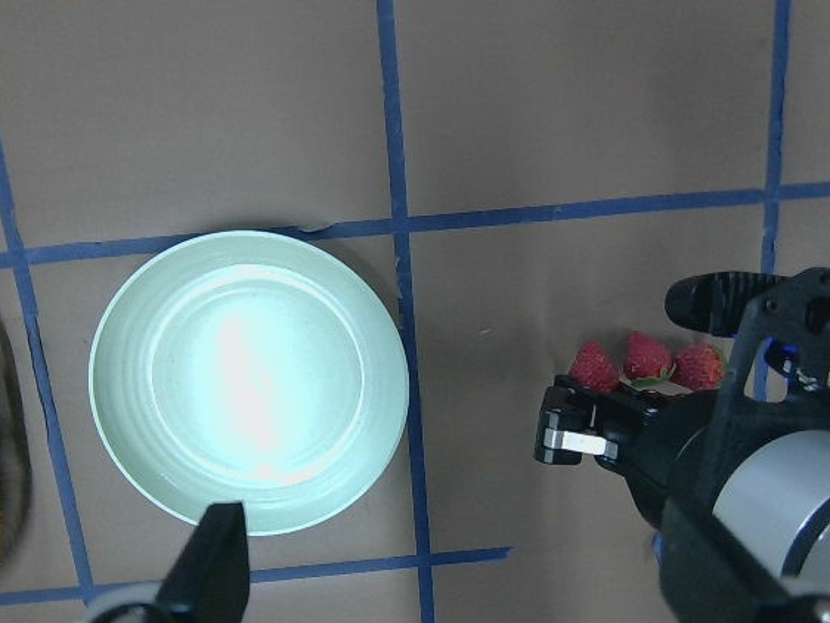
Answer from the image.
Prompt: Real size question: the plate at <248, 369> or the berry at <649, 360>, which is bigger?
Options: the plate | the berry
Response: the plate

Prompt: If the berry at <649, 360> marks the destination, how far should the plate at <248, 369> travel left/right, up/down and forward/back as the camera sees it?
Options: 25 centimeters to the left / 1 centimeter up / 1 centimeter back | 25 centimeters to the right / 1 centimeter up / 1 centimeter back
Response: 25 centimeters to the right / 1 centimeter up / 1 centimeter back

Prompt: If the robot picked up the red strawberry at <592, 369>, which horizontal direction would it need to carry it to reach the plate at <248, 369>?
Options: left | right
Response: left

